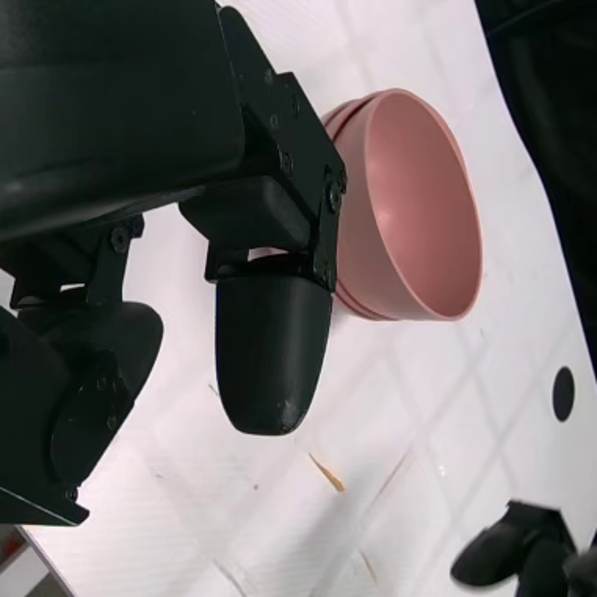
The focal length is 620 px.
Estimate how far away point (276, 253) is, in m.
0.132
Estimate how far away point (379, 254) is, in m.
0.284
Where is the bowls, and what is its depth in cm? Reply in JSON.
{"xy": [412, 204], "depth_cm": 37.6}
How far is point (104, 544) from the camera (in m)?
0.287
